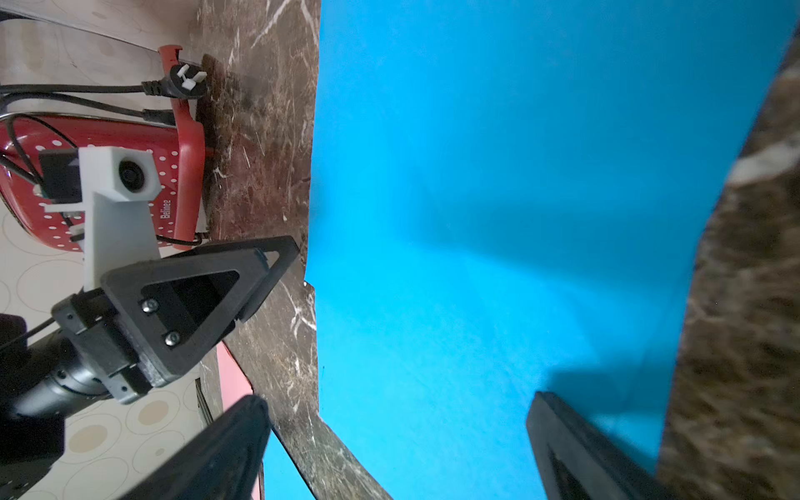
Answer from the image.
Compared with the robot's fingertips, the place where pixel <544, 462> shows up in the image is lower.
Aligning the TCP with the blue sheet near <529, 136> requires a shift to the right.
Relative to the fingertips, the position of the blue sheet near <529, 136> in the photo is higher.
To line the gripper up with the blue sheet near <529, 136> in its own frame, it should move 4.3cm right and 7.7cm up.
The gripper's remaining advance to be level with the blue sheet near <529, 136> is 3.6cm.
